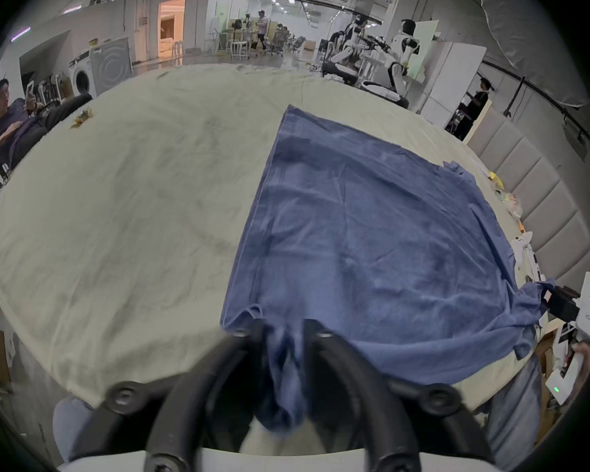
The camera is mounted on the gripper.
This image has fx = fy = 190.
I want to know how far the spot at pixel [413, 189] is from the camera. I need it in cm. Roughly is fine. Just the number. 29
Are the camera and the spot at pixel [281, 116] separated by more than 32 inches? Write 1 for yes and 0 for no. 0
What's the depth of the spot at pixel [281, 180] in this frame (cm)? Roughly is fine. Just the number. 22
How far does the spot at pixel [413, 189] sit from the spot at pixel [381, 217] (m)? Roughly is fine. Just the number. 0.13
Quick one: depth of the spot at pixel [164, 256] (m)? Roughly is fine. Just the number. 0.14
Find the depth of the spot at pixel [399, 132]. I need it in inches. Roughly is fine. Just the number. 18
